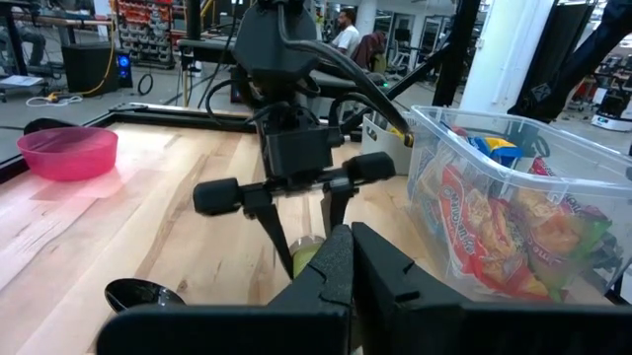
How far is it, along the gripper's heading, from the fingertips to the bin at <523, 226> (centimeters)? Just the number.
15.6

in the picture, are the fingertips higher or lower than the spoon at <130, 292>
higher

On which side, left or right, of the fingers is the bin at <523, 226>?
right

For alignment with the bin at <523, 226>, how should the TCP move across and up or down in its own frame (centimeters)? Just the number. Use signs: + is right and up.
[17.2, -7.9]

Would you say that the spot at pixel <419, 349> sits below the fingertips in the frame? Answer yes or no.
yes

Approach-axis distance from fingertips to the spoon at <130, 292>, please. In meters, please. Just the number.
0.105

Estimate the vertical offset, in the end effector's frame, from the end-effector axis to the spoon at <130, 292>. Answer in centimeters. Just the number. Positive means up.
-11.0

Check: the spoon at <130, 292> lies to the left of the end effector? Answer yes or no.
yes

